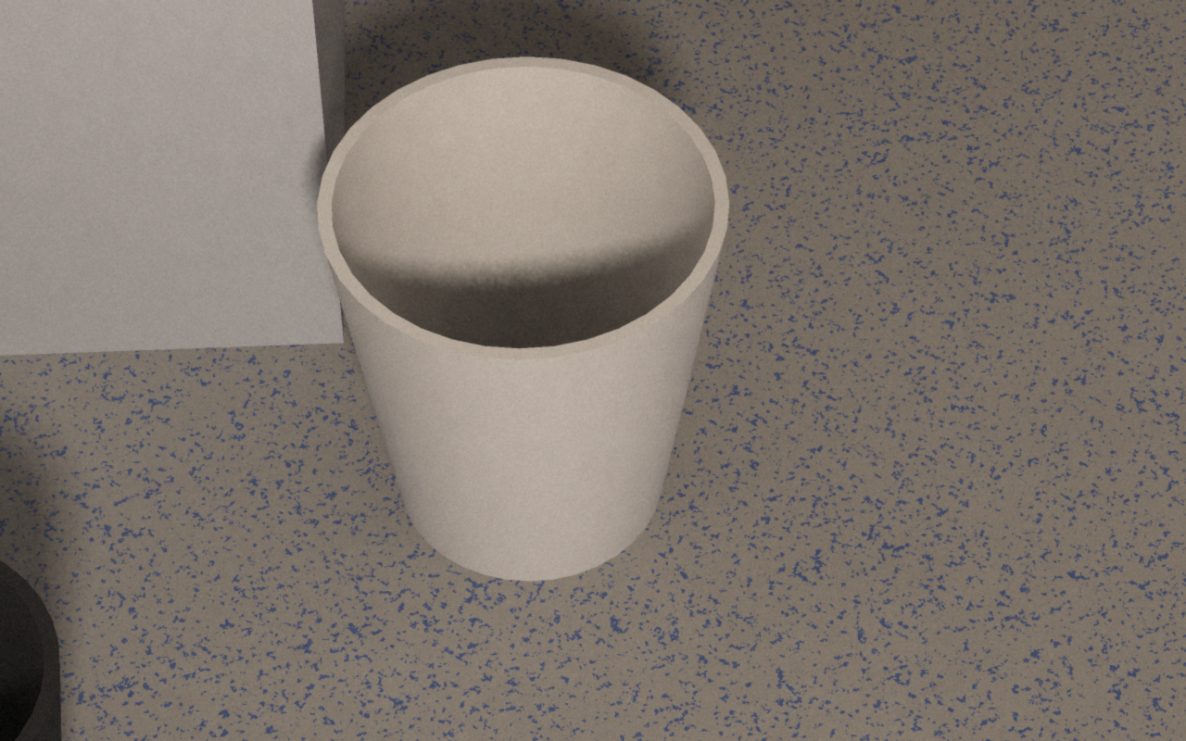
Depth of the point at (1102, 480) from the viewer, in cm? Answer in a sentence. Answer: Seen from the camera, the point at (1102, 480) lies at a depth of 80.3 cm.
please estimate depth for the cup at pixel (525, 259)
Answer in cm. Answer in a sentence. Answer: In this image, the depth of the cup at pixel (525, 259) is roughly 79.6 cm.
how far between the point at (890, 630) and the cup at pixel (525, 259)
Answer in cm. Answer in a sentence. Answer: Measured point to point, the point at (890, 630) and the cup at pixel (525, 259) are 11.8 cm apart.
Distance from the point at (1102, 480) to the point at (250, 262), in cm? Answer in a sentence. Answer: The point at (250, 262) and the point at (1102, 480) are 20.2 cm apart.
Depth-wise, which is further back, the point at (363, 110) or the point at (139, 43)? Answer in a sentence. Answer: Between the point at (139, 43) and the point at (363, 110), the one that lies farther from the camera is the point at (363, 110).
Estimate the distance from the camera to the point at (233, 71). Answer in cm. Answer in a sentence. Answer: The point at (233, 71) appears at a camera distance of 76.0 cm.
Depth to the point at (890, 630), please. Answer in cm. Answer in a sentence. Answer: Seen from the camera, the point at (890, 630) lies at a depth of 77.6 cm.
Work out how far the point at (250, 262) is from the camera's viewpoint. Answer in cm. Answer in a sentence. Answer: The camera is separated from the point at (250, 262) by 80.7 cm.
